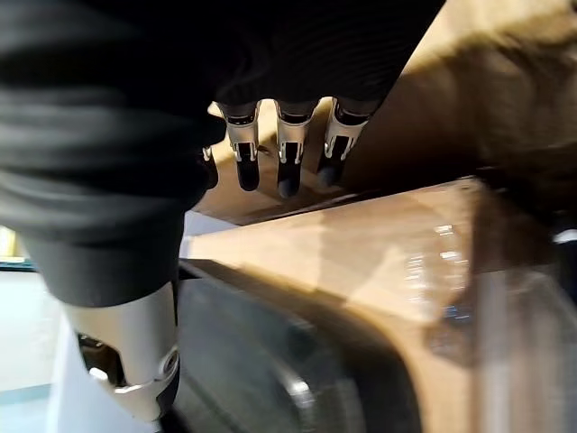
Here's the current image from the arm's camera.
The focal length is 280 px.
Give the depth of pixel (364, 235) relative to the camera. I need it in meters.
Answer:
Roughly 0.141 m from the viewpoint.
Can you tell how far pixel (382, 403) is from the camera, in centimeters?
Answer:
Maybe 9.8 cm.
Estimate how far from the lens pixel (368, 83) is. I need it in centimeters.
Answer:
Looks like 8.1 cm.
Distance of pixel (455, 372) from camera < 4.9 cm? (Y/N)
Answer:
N
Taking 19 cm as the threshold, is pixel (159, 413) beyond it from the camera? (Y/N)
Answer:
N
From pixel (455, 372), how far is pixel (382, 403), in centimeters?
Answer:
Best guess: 2.7 cm.
